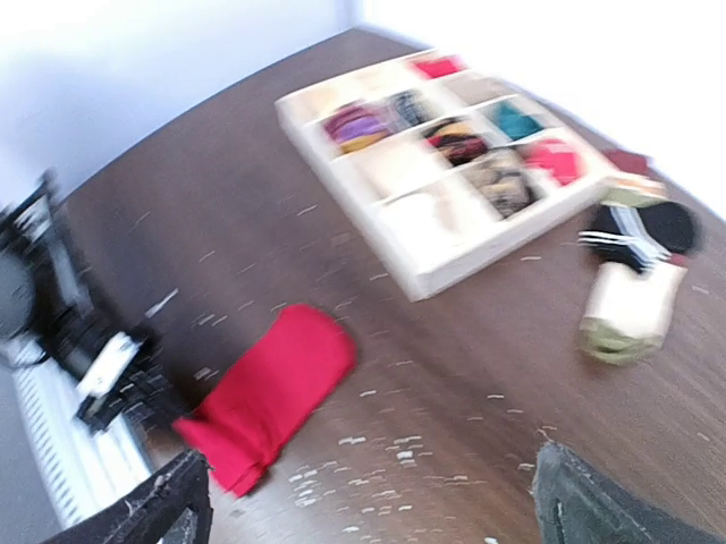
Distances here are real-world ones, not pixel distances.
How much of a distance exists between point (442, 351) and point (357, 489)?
0.463 feet

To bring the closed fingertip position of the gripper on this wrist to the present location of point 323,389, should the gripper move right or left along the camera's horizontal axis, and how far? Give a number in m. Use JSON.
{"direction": "left", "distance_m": 0.040}

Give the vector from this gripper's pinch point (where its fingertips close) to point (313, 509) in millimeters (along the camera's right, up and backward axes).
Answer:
(-45, -138, -175)

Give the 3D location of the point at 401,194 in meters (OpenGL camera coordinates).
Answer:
(0.034, 0.078, -0.394)

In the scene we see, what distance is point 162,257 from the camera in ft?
1.37

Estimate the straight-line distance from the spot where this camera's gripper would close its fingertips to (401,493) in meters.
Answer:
0.22

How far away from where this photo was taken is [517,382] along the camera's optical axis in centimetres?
31.5

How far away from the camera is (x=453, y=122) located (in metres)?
0.46

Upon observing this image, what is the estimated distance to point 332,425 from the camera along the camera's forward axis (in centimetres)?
30.7

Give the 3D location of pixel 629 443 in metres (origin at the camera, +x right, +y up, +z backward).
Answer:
(0.236, -0.158, -0.270)

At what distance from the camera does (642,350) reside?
1.038 feet

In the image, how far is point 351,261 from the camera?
15.68 inches

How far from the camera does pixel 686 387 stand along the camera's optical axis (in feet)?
0.94

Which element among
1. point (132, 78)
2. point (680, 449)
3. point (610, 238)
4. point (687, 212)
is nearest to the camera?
point (680, 449)

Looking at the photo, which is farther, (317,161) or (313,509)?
(317,161)

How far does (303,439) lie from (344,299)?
138mm

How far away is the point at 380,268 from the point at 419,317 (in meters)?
0.07

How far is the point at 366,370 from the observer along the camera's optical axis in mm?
333

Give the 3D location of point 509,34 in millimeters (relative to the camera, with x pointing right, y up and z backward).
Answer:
(219, 364, -494)

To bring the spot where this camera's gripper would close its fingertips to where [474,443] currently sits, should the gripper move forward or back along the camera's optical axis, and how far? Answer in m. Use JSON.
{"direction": "forward", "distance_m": 0.197}

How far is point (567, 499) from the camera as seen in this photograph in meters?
0.07

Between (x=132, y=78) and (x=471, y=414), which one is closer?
(x=471, y=414)

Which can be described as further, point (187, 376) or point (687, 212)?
point (687, 212)

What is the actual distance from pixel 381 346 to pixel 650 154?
0.47m

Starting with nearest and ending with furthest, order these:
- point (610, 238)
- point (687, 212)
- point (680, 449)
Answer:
1. point (680, 449)
2. point (610, 238)
3. point (687, 212)

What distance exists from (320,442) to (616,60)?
582 mm

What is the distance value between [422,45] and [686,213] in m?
0.53
